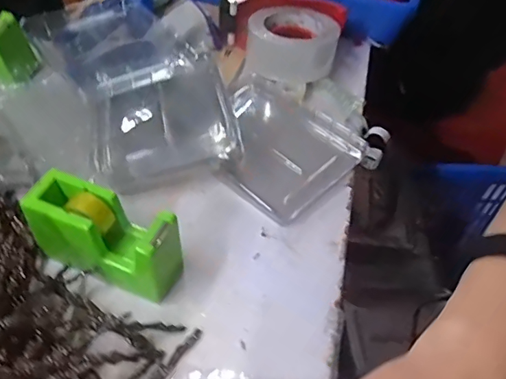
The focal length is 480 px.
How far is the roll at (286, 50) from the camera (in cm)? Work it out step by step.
Edges: (246, 44), (337, 44)
Actual size ≈ 11.8 cm
Size in the image = 337 - 246 = 91 px
Distance = focal length · actual size / size in the image = 480 · 11.8 / 91 = 62.2 cm
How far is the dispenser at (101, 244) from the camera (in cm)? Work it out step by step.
Edges: (20, 200), (183, 268)
Actual size ≈ 15.9 cm
Size in the image = √((183 - 20)² + (268 - 200)²) = 177 px
Distance = focal length · actual size / size in the image = 480 · 15.9 / 177 = 43.1 cm
